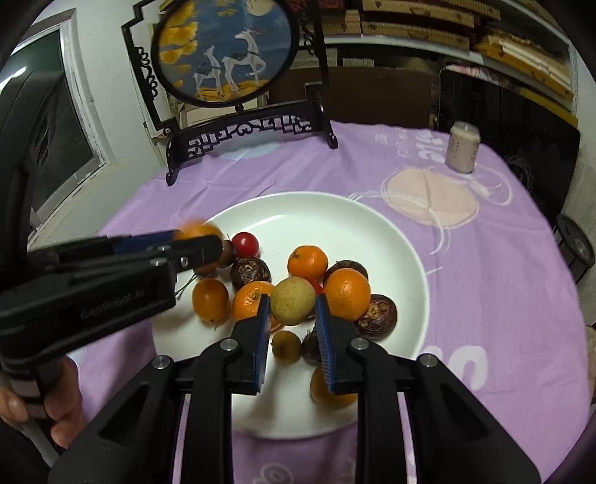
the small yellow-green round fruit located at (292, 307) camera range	109 mm
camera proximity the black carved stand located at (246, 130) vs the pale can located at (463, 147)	the pale can
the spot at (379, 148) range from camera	425 mm
